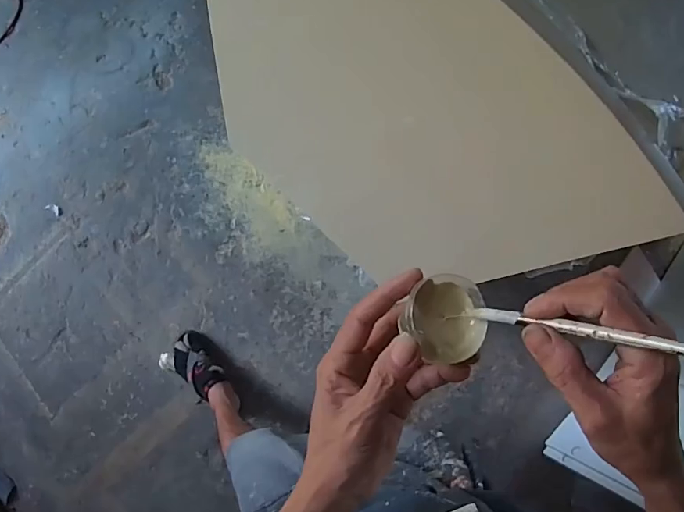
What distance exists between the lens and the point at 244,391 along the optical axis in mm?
1254

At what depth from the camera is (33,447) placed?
1.141m

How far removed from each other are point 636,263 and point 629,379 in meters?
1.572

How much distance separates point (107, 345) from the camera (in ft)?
4.028

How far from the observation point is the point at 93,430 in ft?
3.850

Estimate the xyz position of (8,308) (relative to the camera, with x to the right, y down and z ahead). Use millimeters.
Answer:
(-1013, 114, 1199)

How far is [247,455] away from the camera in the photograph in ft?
2.425

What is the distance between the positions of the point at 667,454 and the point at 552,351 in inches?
3.78

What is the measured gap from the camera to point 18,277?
4.043 ft

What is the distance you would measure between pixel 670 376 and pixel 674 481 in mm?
72

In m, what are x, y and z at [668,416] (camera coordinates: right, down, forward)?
(0.179, 0.078, 0.206)

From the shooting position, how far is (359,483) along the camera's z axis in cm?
29.0

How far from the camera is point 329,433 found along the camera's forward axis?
281 mm

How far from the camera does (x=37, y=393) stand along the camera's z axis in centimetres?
117.6

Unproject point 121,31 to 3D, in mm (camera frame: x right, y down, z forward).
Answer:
(-744, -822, 1423)
